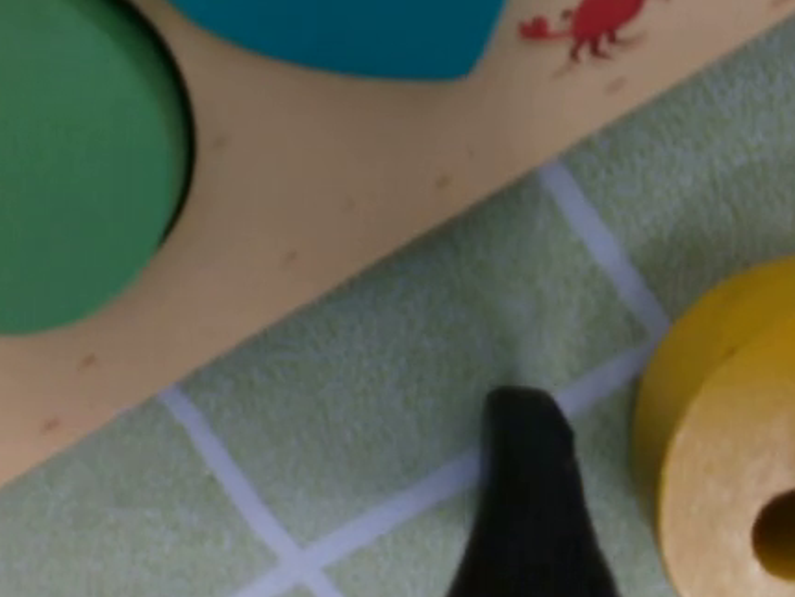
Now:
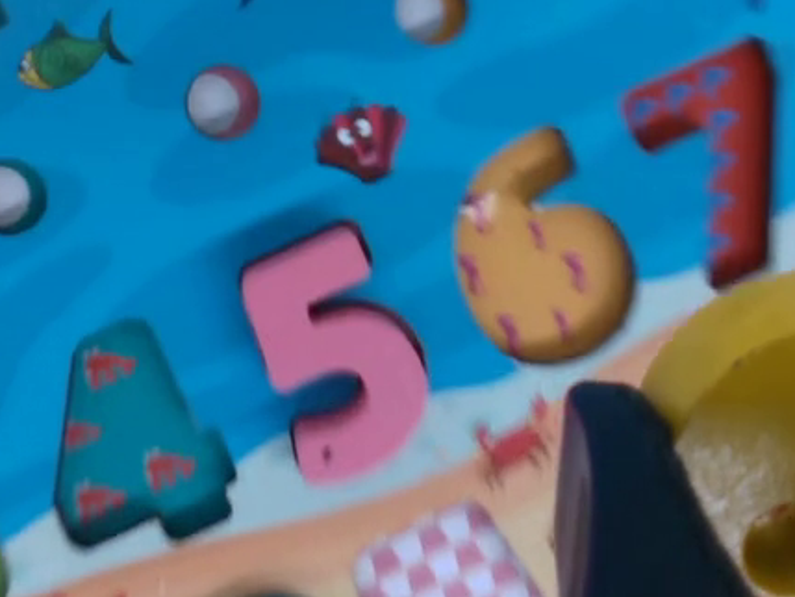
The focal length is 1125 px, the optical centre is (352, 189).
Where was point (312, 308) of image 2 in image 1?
out of view
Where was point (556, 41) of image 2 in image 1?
out of view
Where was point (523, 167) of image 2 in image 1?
out of view
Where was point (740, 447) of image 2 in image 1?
moved
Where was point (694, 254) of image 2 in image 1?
out of view
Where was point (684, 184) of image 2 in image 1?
out of view
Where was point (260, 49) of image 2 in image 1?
out of view
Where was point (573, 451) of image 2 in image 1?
on the gripper
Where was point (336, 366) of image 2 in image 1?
out of view
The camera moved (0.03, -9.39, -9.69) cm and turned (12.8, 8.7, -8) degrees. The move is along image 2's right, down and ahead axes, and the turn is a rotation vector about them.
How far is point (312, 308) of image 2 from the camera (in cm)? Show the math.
Same point in image 1: out of view, so can't triangulate
Estimated depth ~ 19.1 cm
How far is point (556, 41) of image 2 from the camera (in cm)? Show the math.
Same point in image 1: out of view, so can't triangulate
Estimated depth ~ 19.6 cm
